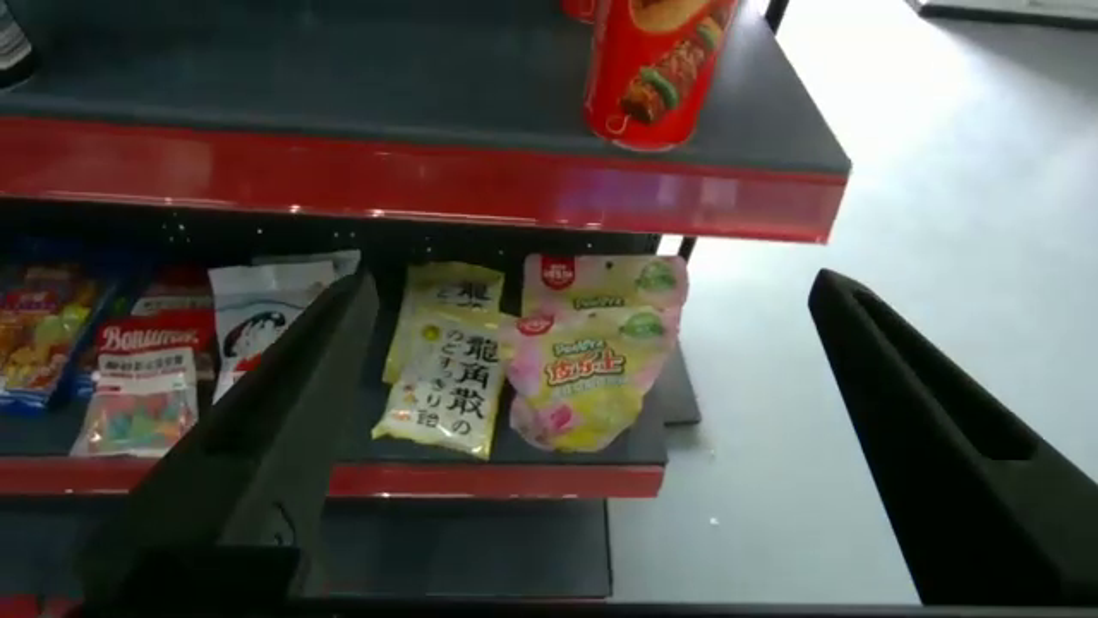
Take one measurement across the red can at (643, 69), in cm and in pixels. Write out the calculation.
Physical span: about 6.0 cm
Opposite edges: (591, 62), (710, 78)
Span in the image = sqrt((710 - 591)^2 + (78 - 62)^2) = 120 px
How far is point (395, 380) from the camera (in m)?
0.676
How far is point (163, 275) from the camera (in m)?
0.742
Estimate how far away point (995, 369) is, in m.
1.589
